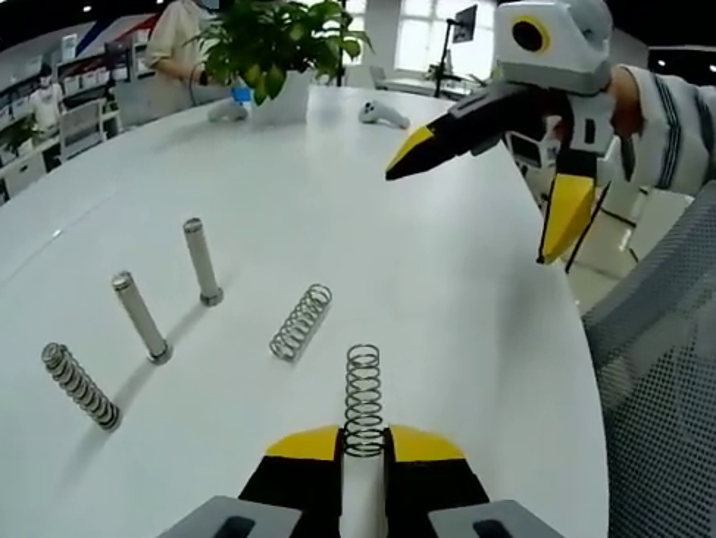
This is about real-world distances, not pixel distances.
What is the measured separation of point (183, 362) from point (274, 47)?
0.62m

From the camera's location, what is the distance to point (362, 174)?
392 mm

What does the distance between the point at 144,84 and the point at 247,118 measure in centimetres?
211.5

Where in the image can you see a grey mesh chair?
(704, 404)

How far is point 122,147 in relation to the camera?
0.61 metres

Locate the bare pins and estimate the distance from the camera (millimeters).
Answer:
[141, 316], 132 millimeters

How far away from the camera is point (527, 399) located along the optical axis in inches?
5.68

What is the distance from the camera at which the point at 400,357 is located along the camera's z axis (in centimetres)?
16.7

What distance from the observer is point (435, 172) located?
422 mm

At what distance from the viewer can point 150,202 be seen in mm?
322

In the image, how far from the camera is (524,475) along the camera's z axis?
0.11 metres

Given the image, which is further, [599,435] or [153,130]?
[153,130]

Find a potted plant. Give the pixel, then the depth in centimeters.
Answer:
[275, 46], 50.0 centimeters

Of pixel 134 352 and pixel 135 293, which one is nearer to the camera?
pixel 135 293

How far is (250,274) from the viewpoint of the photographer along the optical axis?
0.719 feet

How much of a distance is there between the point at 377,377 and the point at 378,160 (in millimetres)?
362

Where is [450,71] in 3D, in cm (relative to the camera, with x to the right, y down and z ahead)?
(86.5, -192.7, 246.3)

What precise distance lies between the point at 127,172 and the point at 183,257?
373 mm

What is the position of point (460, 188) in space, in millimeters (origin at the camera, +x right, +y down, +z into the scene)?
(133, -106, 380)

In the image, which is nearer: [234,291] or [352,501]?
[352,501]
